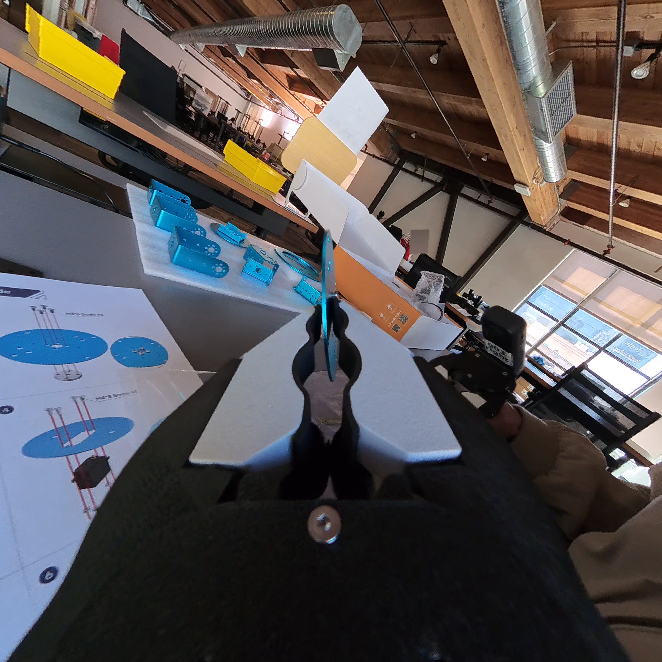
deeper object, the printed sheet at <71, 358> vs the thin blue disc at <329, 283> = The printed sheet
nearer of the orange box at <372, 293> and the grey table at <71, 222> = The grey table
less depth (the point at <639, 500> vs the point at <448, 81>) = The point at <639, 500>
